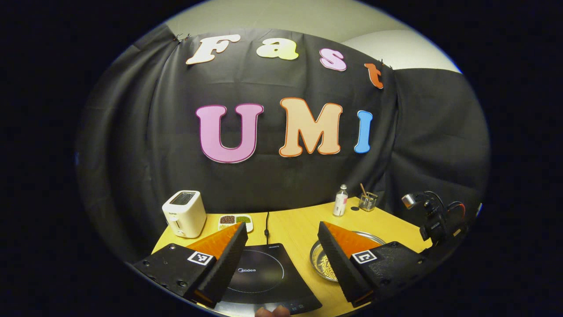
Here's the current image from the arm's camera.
Please tell me the depth of the spot at column 182, row 234 as seen from the camera. Answer in centimeters. Answer in JSON.
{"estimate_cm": 35.2}
How far do you reckon the spot at column 200, row 252 is from the spot at column 182, row 234? Answer in centimeters. Answer in JSON.
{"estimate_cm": 48.1}
How far is the spot at column 348, row 174 located from the spot at column 251, row 178? Answer in centimeters. Answer in JSON.
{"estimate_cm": 56.0}
What's the camera depth reading for the spot at column 192, row 246? Answer in centimeters. Answer in JSON.
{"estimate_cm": 7.6}
What depth does the camera see the spot at column 251, row 178 at? Answer in centimeters. Answer in JSON.
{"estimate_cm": 63.4}
Work out how far the spot at column 348, row 174 is from the camera's viewpoint. Answer in centimeters. Answer in JSON.
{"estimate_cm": 77.7}
Need to know the nearer one: the spot at column 276, row 250 or the spot at column 231, row 134. Answer in JSON.
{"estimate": "spot at column 276, row 250"}
